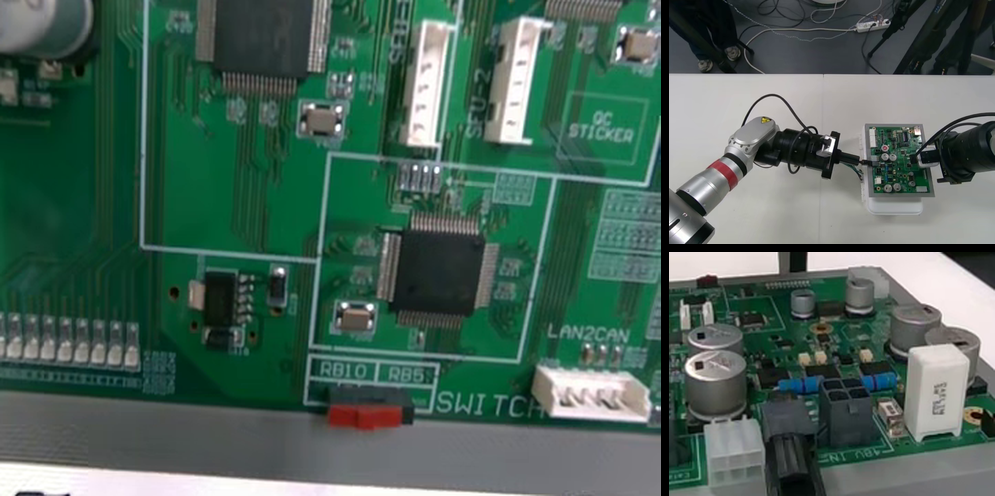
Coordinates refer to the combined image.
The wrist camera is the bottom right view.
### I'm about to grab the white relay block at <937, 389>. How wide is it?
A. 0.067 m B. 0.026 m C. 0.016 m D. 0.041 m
C

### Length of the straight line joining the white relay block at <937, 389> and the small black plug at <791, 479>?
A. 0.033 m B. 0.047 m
B

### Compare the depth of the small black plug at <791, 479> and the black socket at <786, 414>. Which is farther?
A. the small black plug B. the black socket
B

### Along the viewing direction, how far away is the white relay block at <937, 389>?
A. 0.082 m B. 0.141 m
B

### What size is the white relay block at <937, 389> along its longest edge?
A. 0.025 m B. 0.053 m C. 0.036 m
A

